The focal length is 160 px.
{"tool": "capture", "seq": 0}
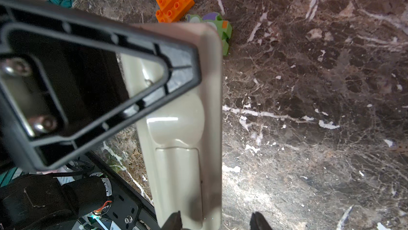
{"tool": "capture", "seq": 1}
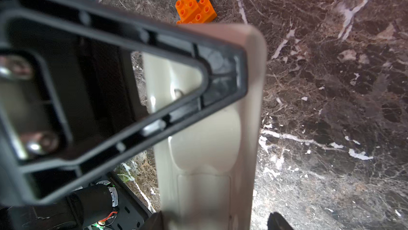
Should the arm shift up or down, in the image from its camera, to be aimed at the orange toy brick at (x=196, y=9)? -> up
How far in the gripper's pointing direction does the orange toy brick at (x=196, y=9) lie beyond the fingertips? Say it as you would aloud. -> twenty-two centimetres
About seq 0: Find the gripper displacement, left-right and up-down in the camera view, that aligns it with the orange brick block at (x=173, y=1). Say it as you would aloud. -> six centimetres left, fourteen centimetres up
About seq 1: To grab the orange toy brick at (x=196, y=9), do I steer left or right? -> left
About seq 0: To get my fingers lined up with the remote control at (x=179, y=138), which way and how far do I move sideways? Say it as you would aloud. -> two centimetres left
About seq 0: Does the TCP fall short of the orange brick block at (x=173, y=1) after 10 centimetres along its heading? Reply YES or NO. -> YES
